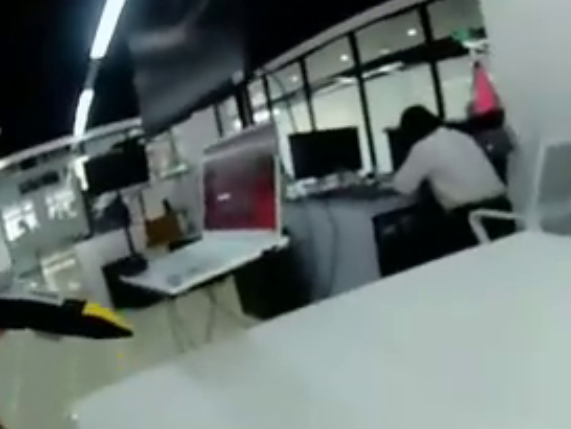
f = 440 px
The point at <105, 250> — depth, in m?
3.959 meters.

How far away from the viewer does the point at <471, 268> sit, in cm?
85.8 centimeters.

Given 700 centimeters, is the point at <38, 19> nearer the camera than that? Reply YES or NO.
YES.

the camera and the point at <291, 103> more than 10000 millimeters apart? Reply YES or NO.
NO.

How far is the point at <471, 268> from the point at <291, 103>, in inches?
189.0 inches.

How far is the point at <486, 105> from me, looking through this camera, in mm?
2345 millimeters.

